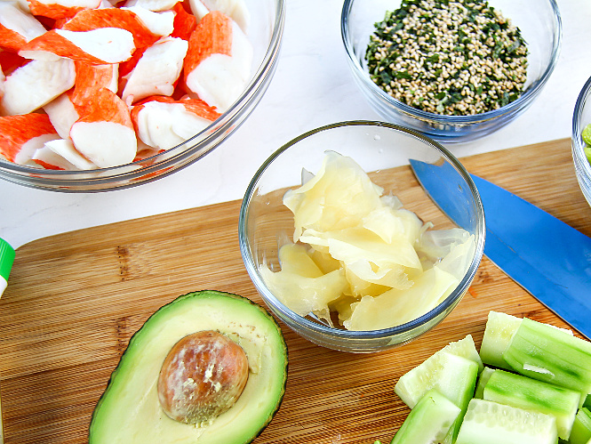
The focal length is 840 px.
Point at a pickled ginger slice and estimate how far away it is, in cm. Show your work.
Location: (402, 302)
Endpoints: (345, 326), (459, 278)
Apparent size = √((459 − 345)² + (326 − 278)²) = 124 px
Physical size ≈ 5.1 cm
Distance = focal length × physical size / apparent size = 840 × 5.1 / 124 = 34.5 cm
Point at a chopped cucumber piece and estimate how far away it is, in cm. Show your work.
Location: (507, 432)
Endpoints: (461, 425), (557, 439)
Apparent size = √((557 − 461)² + (439 − 425)²) = 97 px
Physical size ≈ 4.0 cm
Distance = focal length × physical size / apparent size = 840 × 4.0 / 97 = 34.6 cm
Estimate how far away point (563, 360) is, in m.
0.350
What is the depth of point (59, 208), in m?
0.414
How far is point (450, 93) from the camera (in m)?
0.422
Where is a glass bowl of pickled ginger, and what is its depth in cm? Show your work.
Location: (360, 235)
Endpoints: (241, 210), (479, 260)
Apparent size = √((479 − 241)² + (260 − 210)²) = 243 px
Physical size ≈ 10.6 cm
Distance = focal length × physical size / apparent size = 840 × 10.6 / 243 = 36.6 cm
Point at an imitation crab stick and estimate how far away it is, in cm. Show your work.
Location: (82, 45)
Endpoints: (19, 51), (133, 44)
Apparent size = √((133 − 19)² + (51 − 44)²) = 114 px
Physical size ≈ 4.9 cm
Distance = focal length × physical size / apparent size = 840 × 4.9 / 114 = 36.1 cm
